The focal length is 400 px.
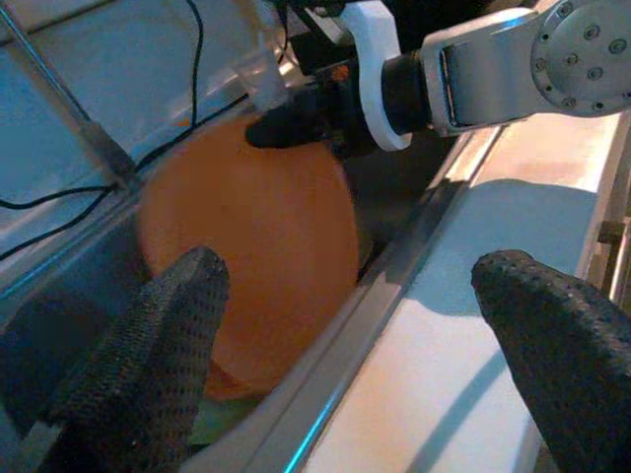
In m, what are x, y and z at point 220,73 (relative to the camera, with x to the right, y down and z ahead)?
(-0.166, -0.282, 0.655)

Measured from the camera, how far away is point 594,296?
71 millimetres

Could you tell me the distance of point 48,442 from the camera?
5.1 cm

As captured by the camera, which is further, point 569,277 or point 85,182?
point 85,182

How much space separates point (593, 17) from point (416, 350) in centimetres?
16.9

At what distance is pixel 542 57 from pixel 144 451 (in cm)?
21.9

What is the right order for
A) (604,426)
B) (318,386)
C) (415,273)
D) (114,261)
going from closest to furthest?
(604,426), (318,386), (415,273), (114,261)

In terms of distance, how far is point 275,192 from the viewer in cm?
30.0

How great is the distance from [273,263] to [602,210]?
0.215 m

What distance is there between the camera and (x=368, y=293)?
0.755 feet

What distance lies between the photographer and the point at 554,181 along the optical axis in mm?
250

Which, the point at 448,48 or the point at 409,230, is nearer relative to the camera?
the point at 448,48

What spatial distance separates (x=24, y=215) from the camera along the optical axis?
1.550 feet

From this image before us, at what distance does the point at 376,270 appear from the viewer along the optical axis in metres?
0.242

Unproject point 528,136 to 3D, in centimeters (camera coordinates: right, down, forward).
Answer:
(15.8, -8.1, 29.7)

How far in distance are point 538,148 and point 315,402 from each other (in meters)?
0.234

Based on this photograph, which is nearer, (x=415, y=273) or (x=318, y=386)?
(x=318, y=386)

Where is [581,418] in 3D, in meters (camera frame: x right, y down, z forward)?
(0.043, 0.029, 0.065)

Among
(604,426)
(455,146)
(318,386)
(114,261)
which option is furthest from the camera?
(114,261)

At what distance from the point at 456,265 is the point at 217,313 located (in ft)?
0.547

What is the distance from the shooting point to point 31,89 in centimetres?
45.1

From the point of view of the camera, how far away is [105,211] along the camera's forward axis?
0.493 meters

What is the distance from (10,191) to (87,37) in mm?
213
